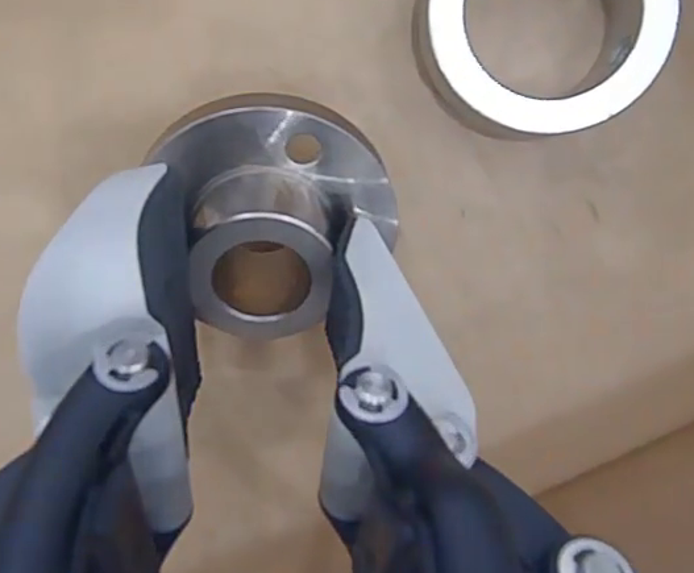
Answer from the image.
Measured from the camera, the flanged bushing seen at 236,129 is 118 mm away.
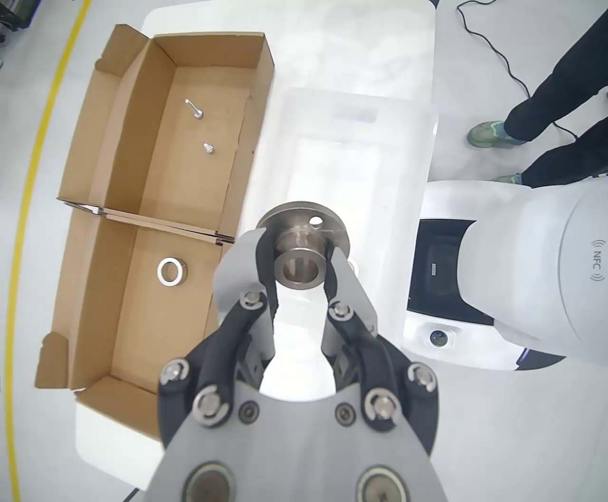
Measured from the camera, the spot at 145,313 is 410 mm away.
